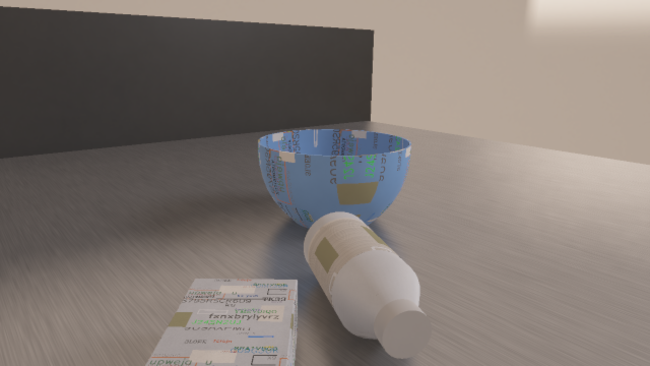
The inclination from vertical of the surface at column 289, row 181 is 11 deg.
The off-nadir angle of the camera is 75 deg.
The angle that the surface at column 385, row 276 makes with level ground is 30 deg.
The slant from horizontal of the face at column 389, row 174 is 84 deg.
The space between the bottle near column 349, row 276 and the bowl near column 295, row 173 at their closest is 0.064 meters.
